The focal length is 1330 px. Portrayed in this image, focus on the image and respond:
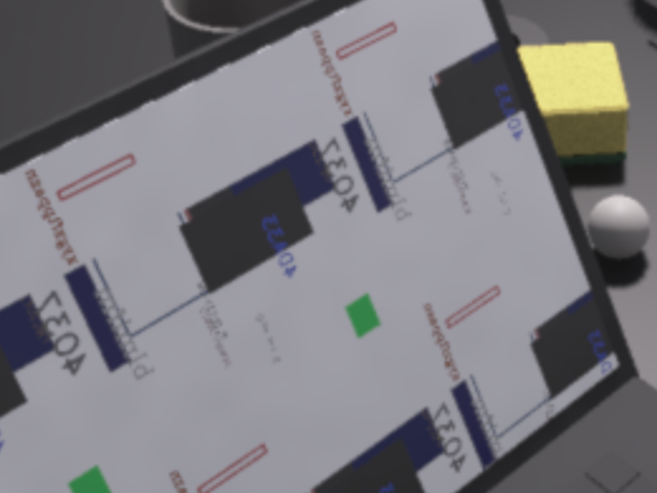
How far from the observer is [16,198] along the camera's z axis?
0.444 m

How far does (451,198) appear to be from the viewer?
0.528m

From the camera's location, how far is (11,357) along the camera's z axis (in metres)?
0.448

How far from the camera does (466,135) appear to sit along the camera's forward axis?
0.529m

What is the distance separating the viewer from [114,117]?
18.05 inches

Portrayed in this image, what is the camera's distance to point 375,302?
514 mm
